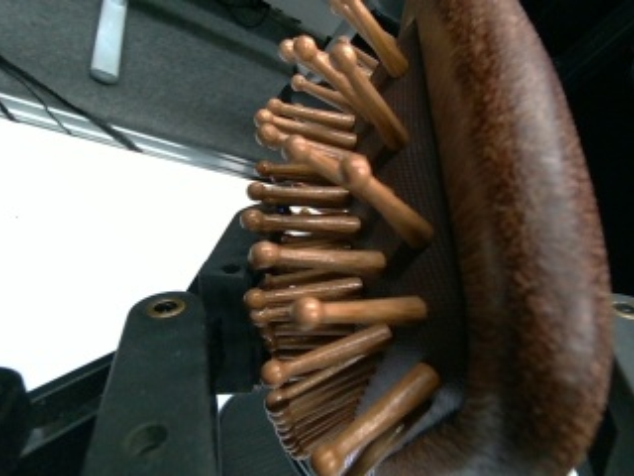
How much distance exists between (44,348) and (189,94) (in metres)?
1.308

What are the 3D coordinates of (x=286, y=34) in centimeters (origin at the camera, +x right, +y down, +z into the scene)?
(-13.9, -94.0, 199.7)

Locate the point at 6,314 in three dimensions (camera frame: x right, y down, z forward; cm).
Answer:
(-18.0, 4.4, 26.0)

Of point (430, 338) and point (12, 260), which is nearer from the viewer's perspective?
point (430, 338)

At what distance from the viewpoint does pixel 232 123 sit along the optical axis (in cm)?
147.3

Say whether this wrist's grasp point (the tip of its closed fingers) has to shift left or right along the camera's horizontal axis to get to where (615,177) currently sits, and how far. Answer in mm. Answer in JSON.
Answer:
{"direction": "right", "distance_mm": 791}

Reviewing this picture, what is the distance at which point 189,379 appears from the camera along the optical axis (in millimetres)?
66

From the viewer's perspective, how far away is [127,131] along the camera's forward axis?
1232 mm

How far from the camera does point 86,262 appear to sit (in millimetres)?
301

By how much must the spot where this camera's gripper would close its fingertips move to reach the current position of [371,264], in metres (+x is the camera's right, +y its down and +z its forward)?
(-0.007, 0.003, -0.029)

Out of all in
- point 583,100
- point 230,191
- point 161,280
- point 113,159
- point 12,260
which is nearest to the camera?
point 12,260

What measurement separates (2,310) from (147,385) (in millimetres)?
251

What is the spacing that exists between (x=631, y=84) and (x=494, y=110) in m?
1.359

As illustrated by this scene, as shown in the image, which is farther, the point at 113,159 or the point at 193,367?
the point at 113,159

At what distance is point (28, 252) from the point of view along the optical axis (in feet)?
0.933

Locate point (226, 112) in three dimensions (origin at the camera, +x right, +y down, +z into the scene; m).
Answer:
(-0.304, -0.429, 1.486)

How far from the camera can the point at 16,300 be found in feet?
0.875

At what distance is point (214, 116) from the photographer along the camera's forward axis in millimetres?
1446

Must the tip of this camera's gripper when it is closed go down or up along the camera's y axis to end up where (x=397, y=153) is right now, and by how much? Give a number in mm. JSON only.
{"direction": "up", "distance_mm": 18}

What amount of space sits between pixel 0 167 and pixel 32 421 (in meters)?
0.321

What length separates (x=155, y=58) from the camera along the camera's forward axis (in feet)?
4.668

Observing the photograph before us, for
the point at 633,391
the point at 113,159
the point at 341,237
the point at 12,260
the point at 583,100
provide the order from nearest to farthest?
the point at 633,391, the point at 341,237, the point at 12,260, the point at 113,159, the point at 583,100

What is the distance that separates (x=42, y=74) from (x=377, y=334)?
1378 millimetres

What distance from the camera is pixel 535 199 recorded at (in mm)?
52

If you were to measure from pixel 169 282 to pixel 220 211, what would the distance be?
106mm

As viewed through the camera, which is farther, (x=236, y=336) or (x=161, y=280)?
(x=161, y=280)

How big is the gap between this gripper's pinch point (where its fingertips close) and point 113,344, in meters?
0.235
